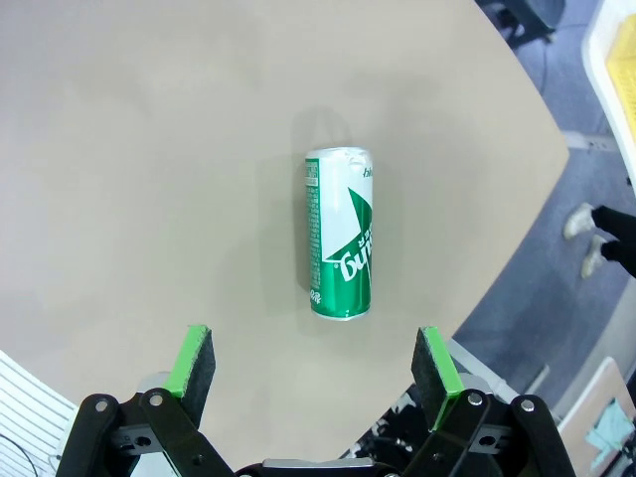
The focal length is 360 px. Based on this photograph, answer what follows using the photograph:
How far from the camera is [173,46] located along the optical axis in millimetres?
241

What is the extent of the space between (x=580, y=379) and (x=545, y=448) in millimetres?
2992

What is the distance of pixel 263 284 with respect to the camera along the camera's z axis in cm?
31.3

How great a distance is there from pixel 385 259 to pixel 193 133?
208 millimetres

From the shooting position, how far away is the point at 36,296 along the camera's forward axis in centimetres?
25.1

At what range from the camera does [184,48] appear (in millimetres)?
244

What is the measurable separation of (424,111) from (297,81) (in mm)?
125

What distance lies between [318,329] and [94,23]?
0.346m

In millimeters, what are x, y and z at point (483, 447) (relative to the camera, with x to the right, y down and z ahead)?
(48, 60, 87)

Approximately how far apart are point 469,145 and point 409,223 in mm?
106

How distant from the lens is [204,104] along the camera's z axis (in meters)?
0.262

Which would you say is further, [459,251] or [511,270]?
[511,270]

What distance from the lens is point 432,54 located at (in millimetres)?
305

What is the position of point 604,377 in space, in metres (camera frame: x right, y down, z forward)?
(0.848, 0.392, 0.779)

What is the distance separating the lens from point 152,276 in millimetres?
282

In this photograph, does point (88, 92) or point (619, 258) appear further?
point (619, 258)

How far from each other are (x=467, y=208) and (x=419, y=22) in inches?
7.78

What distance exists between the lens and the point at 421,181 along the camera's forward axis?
1.095ft

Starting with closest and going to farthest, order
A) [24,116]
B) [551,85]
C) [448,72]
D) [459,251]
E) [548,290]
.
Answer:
1. [24,116]
2. [448,72]
3. [459,251]
4. [551,85]
5. [548,290]

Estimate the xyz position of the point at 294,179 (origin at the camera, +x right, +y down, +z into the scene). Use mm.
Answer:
(-22, -56, 299)

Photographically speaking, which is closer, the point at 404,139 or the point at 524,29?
the point at 404,139

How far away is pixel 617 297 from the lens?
204.0cm

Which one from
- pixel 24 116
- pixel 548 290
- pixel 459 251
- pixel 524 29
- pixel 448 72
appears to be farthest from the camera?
pixel 548 290
